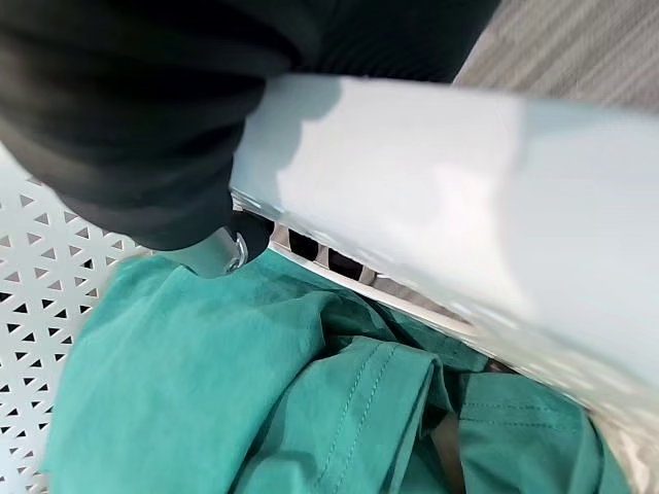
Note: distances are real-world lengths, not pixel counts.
The vector from point (x=91, y=202) to point (x=542, y=414) has a length of sixteen centimetres.
Point (x=557, y=147) has a depth from the camera of five centimetres.
The distance from the camera to point (x=416, y=286) comes out to seven centimetres.
Between point (x=416, y=286) and point (x=601, y=24), the distance is ninety-three centimetres.
Point (x=464, y=308) is at a depth of six centimetres.
By my estimate, point (x=601, y=24) is sixty-three centimetres from the camera.
